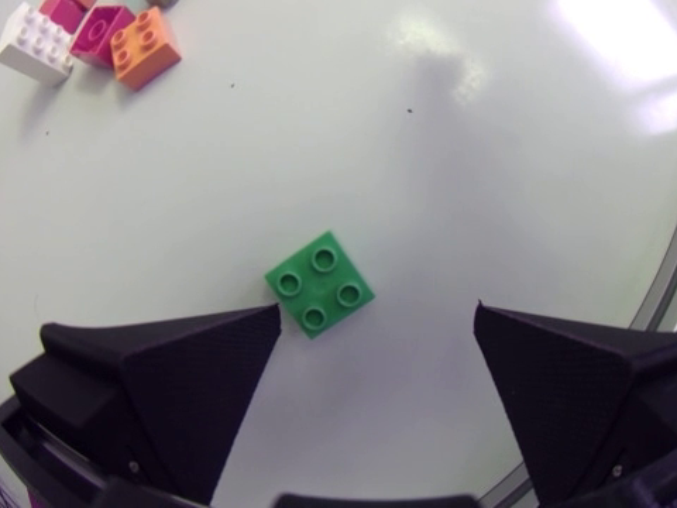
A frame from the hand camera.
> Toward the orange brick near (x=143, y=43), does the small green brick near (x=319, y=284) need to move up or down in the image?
Up.
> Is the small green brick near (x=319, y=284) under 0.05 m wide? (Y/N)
Y.
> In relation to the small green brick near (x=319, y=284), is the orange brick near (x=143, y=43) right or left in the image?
Left.
